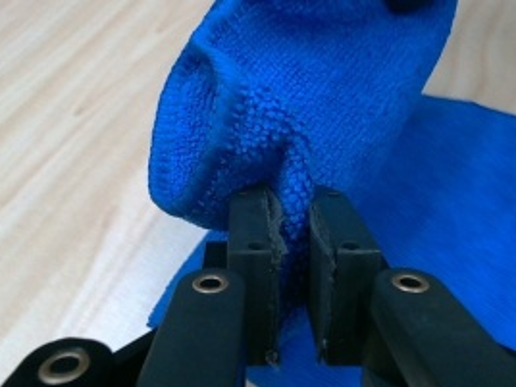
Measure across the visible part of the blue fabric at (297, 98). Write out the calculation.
Physical span: about 6.0 cm
Edges: (189, 45), (390, 145)
Span in the image = sqrt((390 - 189)^2 + (145 - 45)^2) = 225 px
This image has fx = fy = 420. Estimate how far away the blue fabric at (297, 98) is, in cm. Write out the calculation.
Depth = focal length * physical span / span in the image = 420 * 6.0 / 225 = 11.2 cm
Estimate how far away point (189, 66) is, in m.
0.105
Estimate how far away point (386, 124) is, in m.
0.113
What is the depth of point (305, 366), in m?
0.144
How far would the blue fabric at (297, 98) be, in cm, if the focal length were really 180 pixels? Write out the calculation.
Depth = focal length * physical span / span in the image = 180 * 6.0 / 225 = 4.8 cm
